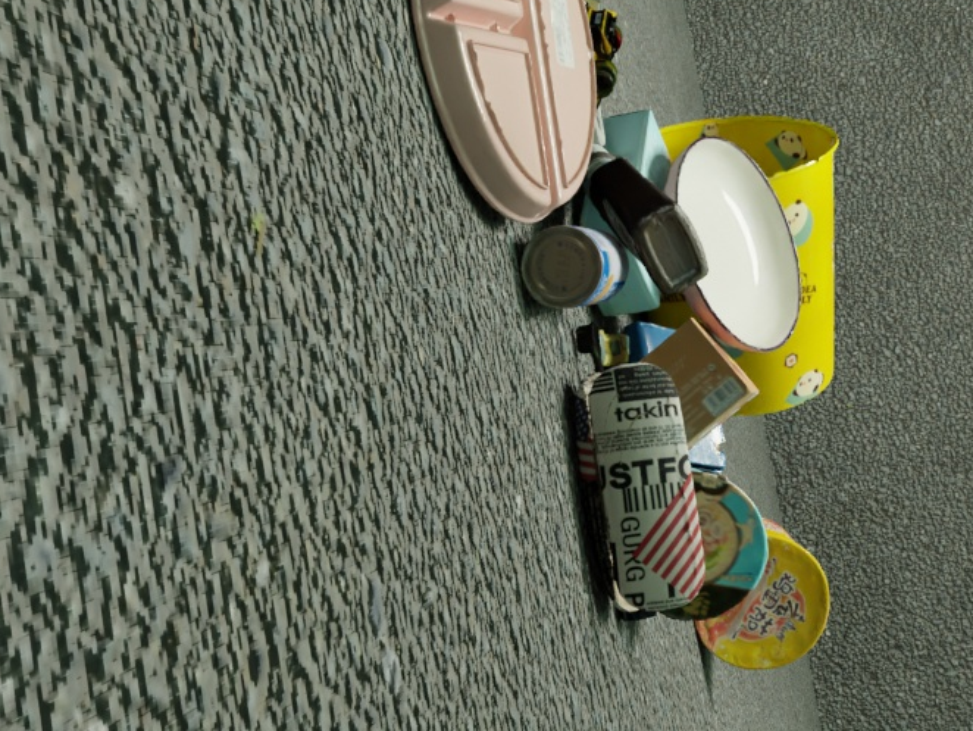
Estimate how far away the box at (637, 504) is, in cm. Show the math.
Endpoints: (628, 364), (664, 611)
True size ≈ 17.0 cm
Size in the image = √((664 - 628)² + (611 - 364)²) = 250 px
Focal length ≈ 1350 px
Distance = focal length · true size / size in the image = 1350 · 17.0 / 250 = 91.8 cm
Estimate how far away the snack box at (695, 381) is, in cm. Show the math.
Endpoints: (661, 342), (726, 420)
True size ≈ 8.4 cm
Size in the image = √((726 - 661)² + (420 - 342)²) = 102 px
Distance = focal length · true size / size in the image = 1350 · 8.4 / 102 = 111.2 cm
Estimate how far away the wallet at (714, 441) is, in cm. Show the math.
Endpoints: (641, 320), (712, 472)
True size ≈ 15.3 cm
Size in the image = √((712 - 641)² + (472 - 320)²) = 168 px
Distance = focal length · true size / size in the image = 1350 · 15.3 / 168 = 122.9 cm
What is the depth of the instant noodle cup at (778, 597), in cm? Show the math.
Endpoints: (808, 551), (731, 665)
True size ≈ 14.0 cm
Size in the image = √((808 - 731)² + (665 - 551)²) = 138 px
Distance = focal length · true size / size in the image = 1350 · 14.0 / 138 = 137.0 cm
